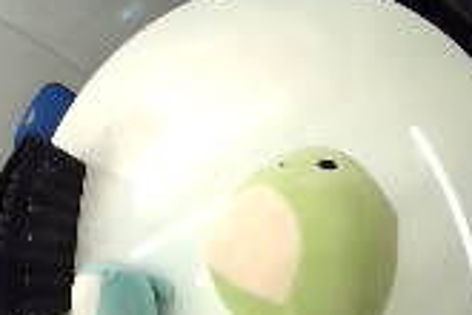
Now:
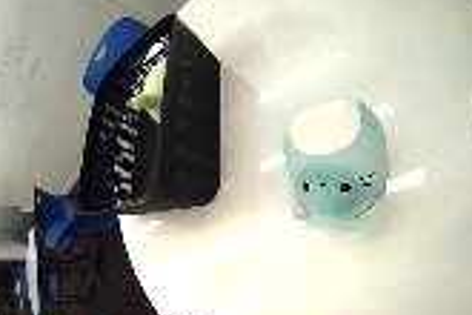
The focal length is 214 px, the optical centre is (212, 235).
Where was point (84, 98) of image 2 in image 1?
hidden
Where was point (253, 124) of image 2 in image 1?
[95, 244]
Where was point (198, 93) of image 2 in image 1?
[49, 215]
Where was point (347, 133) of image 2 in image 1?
[91, 312]
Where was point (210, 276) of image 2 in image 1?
out of view
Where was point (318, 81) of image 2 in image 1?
[141, 205]
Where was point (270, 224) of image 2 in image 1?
out of view
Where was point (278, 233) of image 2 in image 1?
out of view
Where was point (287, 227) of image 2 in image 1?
out of view
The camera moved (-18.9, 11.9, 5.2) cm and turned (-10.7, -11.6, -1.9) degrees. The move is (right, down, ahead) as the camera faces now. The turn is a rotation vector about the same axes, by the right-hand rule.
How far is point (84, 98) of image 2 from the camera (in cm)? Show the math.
Same point in image 1: hidden, so can't triangulate
Estimated depth ≈ 171.5 cm
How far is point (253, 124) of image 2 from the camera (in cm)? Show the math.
Same point in image 1: (95, 244)
Lens distortion: too large to triangulate
Estimated depth ≈ 31.1 cm
